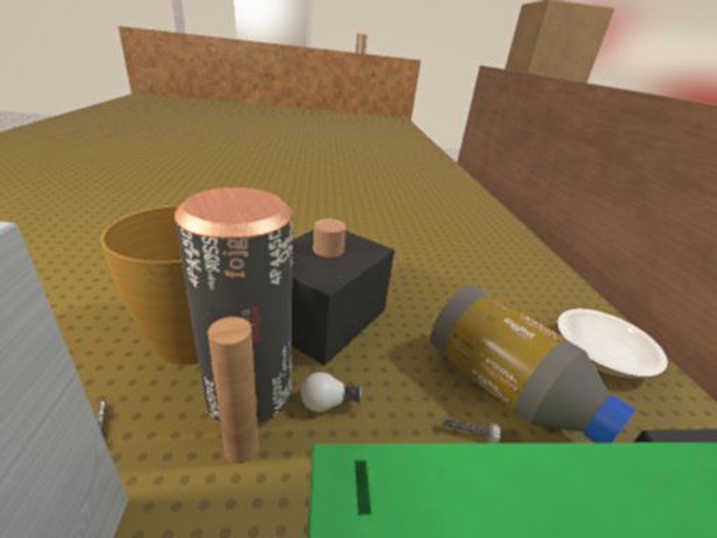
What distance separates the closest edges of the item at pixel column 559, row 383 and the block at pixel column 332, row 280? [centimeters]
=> 5.5 cm
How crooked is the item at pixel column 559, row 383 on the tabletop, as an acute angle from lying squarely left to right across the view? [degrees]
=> 51°
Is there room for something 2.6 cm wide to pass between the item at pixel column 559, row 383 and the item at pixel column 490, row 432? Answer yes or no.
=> No
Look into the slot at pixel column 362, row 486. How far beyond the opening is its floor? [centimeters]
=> 0.8 cm
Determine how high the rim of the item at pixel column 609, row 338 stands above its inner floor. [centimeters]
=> 1.3 cm
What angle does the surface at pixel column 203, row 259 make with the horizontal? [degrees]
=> 90°
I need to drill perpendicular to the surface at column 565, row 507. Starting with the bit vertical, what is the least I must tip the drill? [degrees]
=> 0°
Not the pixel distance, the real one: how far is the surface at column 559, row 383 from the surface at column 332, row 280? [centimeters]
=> 15.2 cm
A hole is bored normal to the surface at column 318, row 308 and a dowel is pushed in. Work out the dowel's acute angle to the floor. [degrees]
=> 0°
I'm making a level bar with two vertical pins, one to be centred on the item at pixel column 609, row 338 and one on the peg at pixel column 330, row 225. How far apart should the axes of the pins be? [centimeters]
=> 23.8 cm
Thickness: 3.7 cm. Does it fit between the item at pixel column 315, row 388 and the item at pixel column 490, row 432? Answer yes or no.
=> Yes
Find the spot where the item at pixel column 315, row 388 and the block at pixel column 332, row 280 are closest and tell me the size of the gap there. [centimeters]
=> 2.2 cm
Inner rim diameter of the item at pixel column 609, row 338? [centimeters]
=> 7.1 cm
